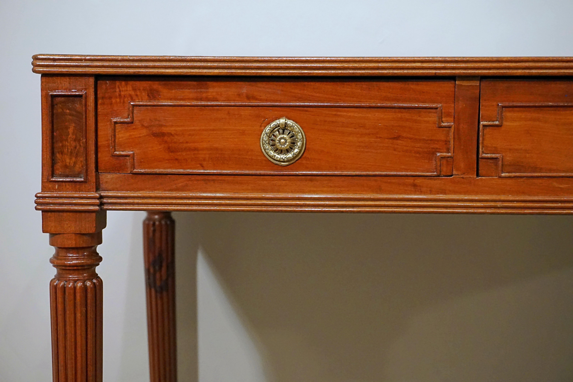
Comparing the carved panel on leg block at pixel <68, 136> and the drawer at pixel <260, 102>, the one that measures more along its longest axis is the drawer.
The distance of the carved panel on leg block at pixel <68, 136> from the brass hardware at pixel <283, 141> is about 9.6 inches.
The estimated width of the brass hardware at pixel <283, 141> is 2.0 inches.
